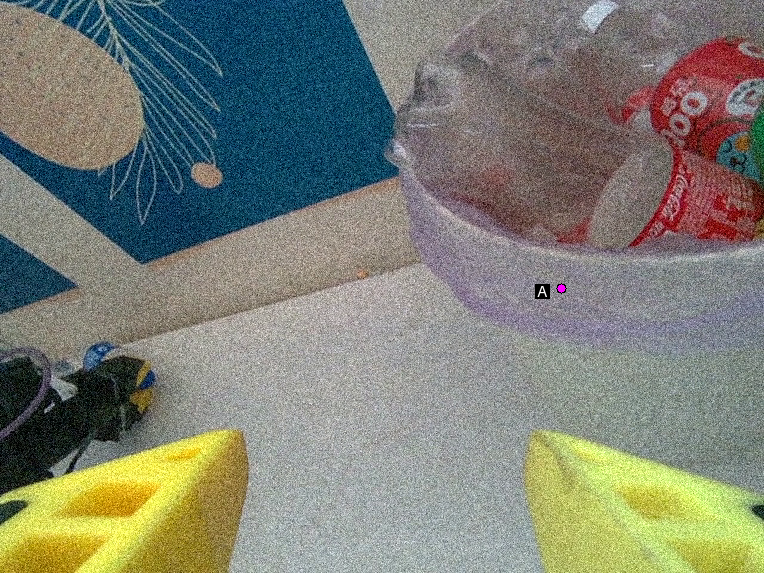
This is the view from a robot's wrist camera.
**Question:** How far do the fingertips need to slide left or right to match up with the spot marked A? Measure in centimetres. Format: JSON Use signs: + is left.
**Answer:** {"left_cm": -6.9}

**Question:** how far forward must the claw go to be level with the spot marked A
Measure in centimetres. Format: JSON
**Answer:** {"value_cm": 9.5}

